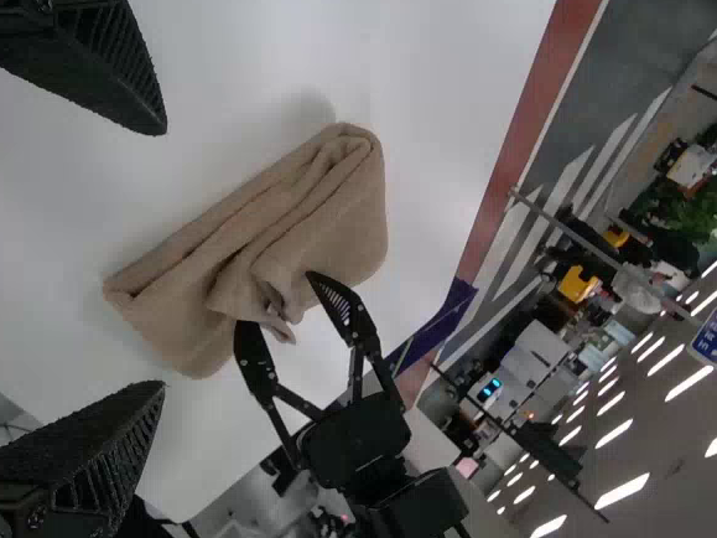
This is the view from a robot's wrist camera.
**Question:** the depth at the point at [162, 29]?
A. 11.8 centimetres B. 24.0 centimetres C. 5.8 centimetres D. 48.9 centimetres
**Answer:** B. 24.0 centimetres

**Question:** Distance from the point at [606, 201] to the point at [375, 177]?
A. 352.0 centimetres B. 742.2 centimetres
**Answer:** B. 742.2 centimetres

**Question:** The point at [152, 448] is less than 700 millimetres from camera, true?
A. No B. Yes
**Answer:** B. Yes

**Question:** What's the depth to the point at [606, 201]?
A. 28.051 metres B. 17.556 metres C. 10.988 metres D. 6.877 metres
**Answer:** D. 6.877 metres

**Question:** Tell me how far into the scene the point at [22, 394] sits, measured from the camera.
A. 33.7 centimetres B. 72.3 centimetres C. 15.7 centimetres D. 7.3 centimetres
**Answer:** A. 33.7 centimetres

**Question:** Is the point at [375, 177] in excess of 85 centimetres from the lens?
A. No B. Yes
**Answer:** A. No

